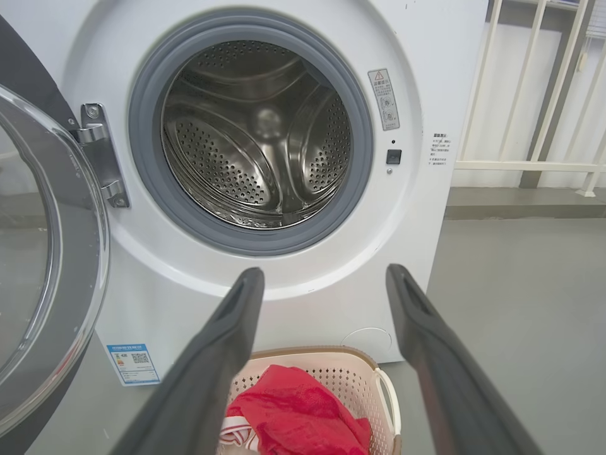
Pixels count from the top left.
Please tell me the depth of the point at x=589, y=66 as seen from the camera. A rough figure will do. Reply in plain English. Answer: Seen from the camera, the point at x=589, y=66 lies at a depth of 127 centimeters.
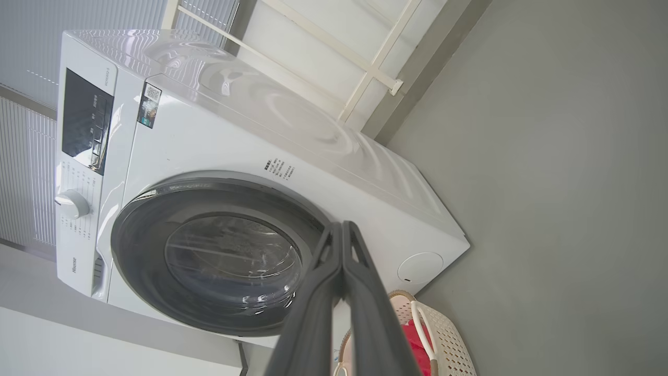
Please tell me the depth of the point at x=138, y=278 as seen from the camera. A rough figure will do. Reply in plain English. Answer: Seen from the camera, the point at x=138, y=278 lies at a depth of 51 centimeters.
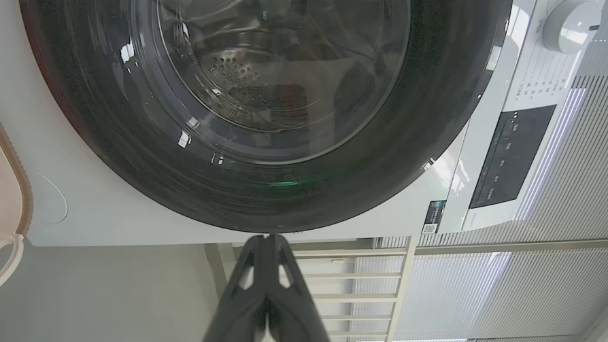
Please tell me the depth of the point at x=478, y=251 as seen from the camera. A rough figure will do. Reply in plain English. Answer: Seen from the camera, the point at x=478, y=251 lies at a depth of 190 centimeters.
